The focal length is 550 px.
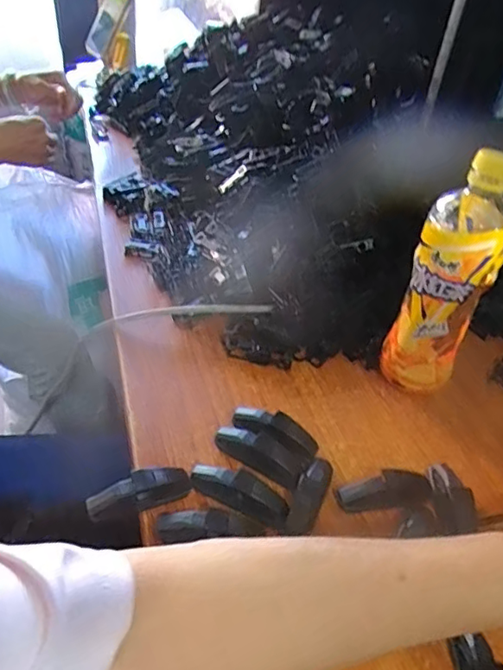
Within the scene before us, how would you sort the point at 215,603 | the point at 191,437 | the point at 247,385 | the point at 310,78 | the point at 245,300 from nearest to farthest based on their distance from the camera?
1. the point at 215,603
2. the point at 191,437
3. the point at 247,385
4. the point at 245,300
5. the point at 310,78

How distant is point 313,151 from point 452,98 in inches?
6.86

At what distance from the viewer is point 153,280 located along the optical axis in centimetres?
63.3

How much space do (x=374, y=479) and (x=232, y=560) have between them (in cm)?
18.4

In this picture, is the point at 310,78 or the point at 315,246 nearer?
the point at 315,246

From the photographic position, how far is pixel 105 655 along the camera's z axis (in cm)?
22.9

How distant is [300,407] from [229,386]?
6.7 cm

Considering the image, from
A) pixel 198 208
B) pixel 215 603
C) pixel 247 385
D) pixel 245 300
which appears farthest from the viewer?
pixel 198 208

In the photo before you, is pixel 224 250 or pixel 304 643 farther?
pixel 224 250

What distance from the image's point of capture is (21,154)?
2.590 feet

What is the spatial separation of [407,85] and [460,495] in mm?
565

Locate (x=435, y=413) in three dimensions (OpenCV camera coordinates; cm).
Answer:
(16.8, 7.1, 51.3)

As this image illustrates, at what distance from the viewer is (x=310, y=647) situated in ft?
0.877

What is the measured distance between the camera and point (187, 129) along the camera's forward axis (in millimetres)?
876

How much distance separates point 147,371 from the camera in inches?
20.12

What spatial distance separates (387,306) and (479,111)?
31.7 cm

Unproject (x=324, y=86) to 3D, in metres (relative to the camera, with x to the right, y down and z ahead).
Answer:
(0.099, -0.336, 0.743)

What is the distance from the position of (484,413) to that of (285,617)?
0.334 meters

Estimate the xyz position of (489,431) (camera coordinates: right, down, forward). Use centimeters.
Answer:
(21.4, 8.6, 50.5)

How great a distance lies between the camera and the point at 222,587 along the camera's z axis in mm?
260

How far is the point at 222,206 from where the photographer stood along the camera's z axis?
674 mm

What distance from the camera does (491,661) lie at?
32.8cm

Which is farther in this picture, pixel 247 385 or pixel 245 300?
pixel 245 300
